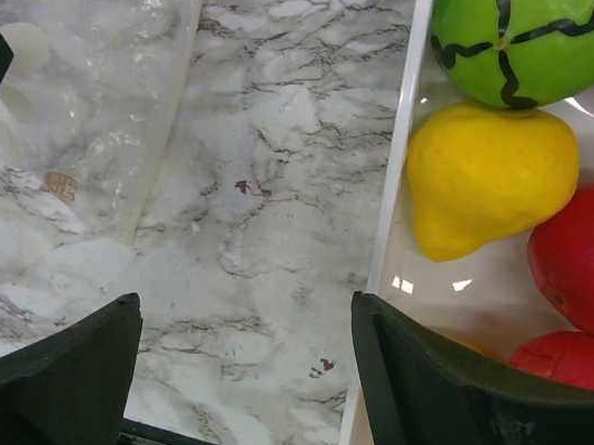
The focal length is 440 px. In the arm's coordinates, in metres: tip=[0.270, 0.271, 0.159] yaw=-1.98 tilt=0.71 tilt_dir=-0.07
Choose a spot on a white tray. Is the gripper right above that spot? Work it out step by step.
White tray: pixel (479, 297)
Spot straight below the gripper: (318, 233)
Gap right in the picture ≈ 0.099 m
Gap up in the picture ≈ -0.035 m
Picture right, in the arm's axes = (cos(yaw), sin(yaw)) = (cos(-1.98), sin(-1.98)) = (-0.398, -0.917)
Picture up, in the arm's axes = (-sin(yaw), cos(yaw)) = (0.917, -0.398)
Move = gap right × picture right + gap up × picture up = 0.099 × (-0.398, -0.917) + (-0.035) × (0.917, -0.398) = (-0.071, -0.077) m
Target = tip + move = (0.270, 0.271) + (-0.071, -0.077) = (0.199, 0.194) m
Length of the move = √((-0.071)² + (-0.077)²) = 0.105 m
Lined up (within 0.02 m)? 0.105 ≥ 0.02, so no
